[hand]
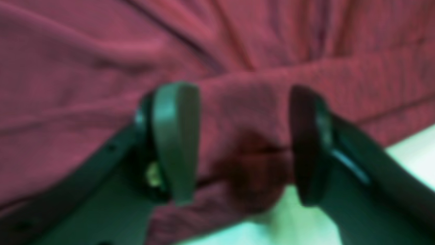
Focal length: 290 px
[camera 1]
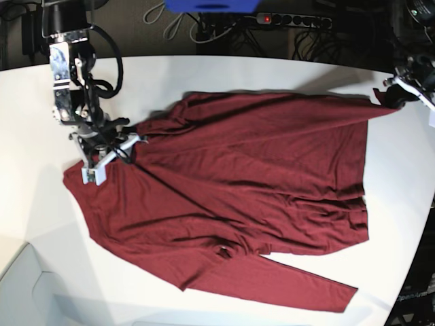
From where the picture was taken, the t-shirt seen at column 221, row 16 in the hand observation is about 155 millimeters away.
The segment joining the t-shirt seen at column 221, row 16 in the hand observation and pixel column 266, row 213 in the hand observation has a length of 107 millimeters.
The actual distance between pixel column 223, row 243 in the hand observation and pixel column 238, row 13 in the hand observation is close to 124 millimeters.
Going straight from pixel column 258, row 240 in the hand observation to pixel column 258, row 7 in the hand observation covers 124 millimeters.
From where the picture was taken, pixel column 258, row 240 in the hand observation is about 149 millimeters away.
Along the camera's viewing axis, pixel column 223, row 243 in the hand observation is 153 millimeters out.
